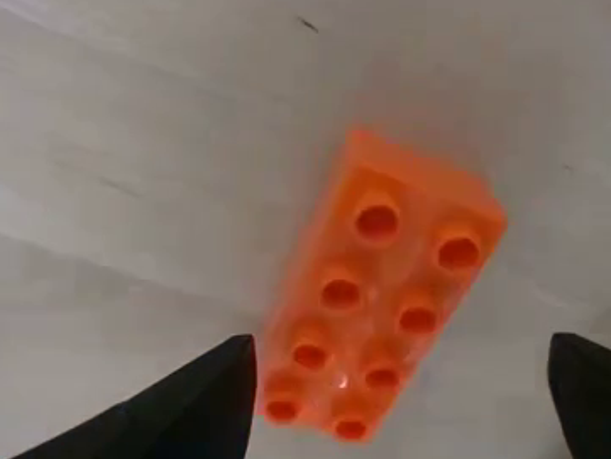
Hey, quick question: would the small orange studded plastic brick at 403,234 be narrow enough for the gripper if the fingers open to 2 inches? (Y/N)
Y.
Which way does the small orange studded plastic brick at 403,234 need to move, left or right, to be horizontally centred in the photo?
Left.
